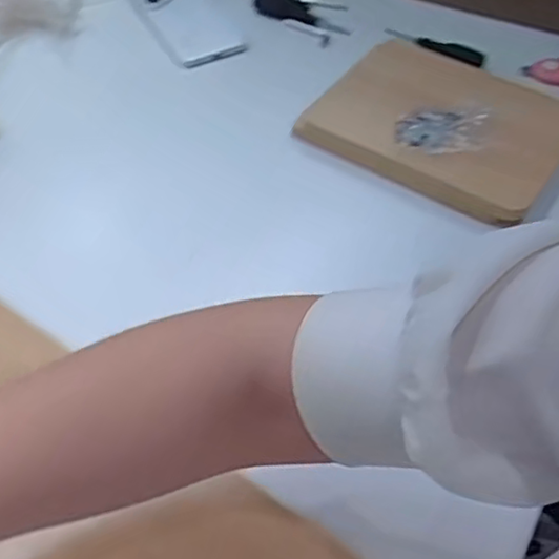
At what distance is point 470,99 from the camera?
2.106 ft

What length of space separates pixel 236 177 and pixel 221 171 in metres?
0.019

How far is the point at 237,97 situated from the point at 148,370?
45.0cm

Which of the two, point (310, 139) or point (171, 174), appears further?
point (171, 174)

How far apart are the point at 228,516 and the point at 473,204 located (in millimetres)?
315

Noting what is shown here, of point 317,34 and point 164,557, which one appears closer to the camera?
point 164,557

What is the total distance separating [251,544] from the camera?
0.386 m

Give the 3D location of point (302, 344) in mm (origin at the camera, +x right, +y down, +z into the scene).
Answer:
(10, 28, 304)

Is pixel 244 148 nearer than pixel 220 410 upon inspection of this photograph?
No

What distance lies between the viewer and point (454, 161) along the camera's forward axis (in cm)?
57.3

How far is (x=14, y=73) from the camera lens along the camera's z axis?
686 mm

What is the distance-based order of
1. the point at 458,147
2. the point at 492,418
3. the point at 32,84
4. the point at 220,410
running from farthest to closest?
the point at 32,84
the point at 458,147
the point at 220,410
the point at 492,418

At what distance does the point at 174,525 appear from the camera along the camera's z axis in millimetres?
388

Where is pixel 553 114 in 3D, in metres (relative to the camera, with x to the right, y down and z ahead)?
(0.251, -0.152, 0.654)

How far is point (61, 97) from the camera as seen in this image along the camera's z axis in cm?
69.6

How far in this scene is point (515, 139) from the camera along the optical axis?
1.994 ft

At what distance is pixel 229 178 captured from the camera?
2.319 feet

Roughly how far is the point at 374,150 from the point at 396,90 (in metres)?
0.086

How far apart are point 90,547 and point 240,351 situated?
0.157 m

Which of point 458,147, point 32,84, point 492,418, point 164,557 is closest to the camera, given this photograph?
point 492,418

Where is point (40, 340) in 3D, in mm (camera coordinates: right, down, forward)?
(-159, 41, 467)

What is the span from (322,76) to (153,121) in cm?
17.5

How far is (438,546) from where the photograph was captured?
0.398 meters
